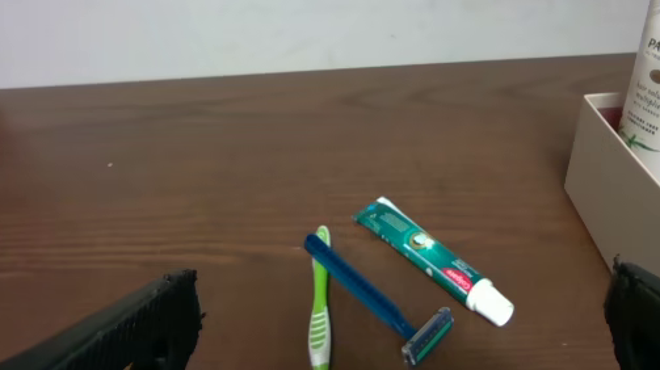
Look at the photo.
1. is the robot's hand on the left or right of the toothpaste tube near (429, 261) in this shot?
Left.
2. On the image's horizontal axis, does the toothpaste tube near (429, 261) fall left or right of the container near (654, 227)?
Left.
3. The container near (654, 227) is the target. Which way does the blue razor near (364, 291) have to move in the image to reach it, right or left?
Right.
